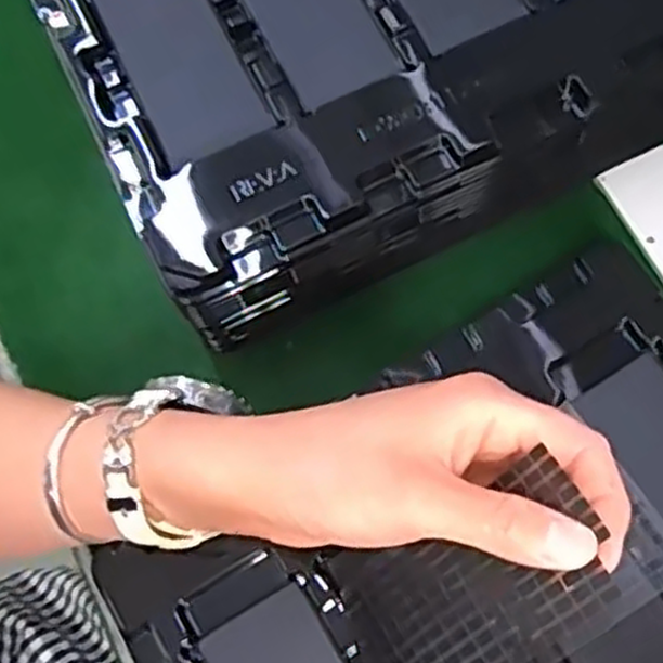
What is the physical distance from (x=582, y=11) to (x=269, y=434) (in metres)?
0.237

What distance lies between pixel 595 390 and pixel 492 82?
142 millimetres

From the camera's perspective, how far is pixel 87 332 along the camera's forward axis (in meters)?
0.429

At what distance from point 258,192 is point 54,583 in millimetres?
296

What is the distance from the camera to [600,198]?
0.424m

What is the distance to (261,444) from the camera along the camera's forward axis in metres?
0.295

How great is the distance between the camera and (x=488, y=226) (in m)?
0.419

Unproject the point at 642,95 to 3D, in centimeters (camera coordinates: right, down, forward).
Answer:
(14.3, -10.7, 38.3)

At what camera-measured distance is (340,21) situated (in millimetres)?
450

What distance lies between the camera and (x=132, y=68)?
1.424 feet

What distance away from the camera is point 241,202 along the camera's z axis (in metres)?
0.360

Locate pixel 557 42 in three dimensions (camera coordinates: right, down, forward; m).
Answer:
(0.101, -0.126, 0.373)

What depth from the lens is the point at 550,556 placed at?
0.861ft

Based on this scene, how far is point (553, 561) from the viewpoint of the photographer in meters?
0.262

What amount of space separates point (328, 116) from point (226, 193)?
57 mm

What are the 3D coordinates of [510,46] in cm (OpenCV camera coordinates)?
(8.0, -12.4, 37.6)
